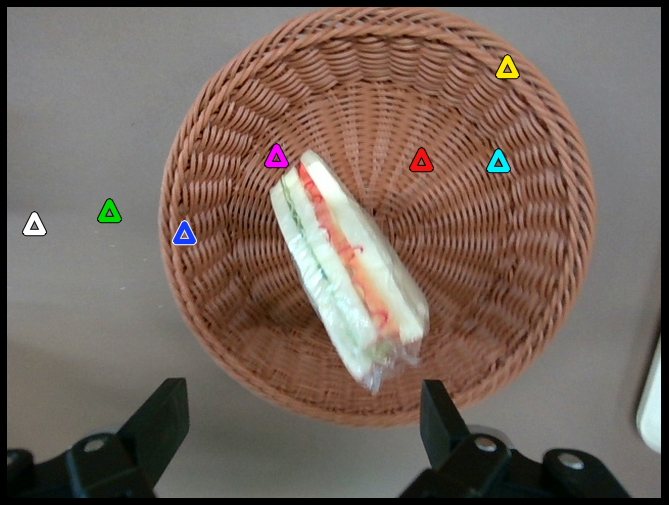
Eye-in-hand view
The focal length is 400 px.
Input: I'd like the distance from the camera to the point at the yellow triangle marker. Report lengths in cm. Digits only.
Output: 23.3
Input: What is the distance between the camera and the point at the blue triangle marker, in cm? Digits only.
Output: 27.9
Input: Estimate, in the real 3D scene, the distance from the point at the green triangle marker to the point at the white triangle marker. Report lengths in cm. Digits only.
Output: 6.9
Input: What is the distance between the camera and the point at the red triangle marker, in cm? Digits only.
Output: 29.4
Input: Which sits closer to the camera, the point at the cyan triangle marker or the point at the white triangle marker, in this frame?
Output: point at the cyan triangle marker
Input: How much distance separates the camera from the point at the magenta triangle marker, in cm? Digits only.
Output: 29.9
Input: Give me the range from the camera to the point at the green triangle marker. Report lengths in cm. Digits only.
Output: 32.7
